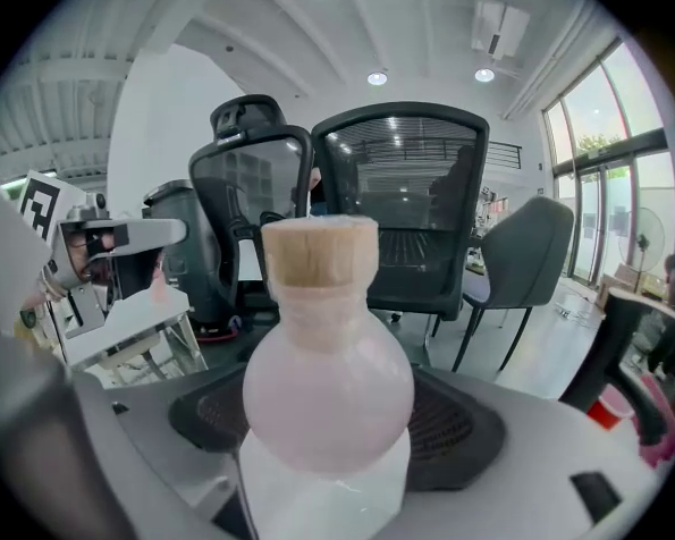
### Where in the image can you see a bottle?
(326,370)

